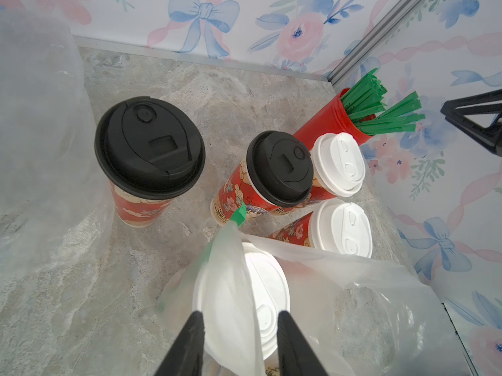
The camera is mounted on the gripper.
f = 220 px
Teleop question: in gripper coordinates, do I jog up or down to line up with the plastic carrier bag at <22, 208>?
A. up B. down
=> B. down
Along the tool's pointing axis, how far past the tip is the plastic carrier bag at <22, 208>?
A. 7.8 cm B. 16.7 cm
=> B. 16.7 cm
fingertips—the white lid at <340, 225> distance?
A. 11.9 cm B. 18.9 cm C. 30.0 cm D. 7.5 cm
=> B. 18.9 cm
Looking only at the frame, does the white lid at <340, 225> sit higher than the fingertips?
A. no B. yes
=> B. yes
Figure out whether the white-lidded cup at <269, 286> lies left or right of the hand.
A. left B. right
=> B. right
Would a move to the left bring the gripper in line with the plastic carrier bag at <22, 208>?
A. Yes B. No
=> A. Yes
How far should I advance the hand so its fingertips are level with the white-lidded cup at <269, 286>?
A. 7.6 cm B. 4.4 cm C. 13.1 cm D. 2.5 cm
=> A. 7.6 cm
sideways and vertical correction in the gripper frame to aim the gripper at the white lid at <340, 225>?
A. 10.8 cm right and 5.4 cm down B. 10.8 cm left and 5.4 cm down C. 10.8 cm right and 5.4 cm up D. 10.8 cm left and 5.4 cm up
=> A. 10.8 cm right and 5.4 cm down
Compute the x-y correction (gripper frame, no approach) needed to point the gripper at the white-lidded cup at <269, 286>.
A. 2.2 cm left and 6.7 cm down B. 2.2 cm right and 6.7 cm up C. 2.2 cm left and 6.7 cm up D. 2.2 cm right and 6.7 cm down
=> D. 2.2 cm right and 6.7 cm down
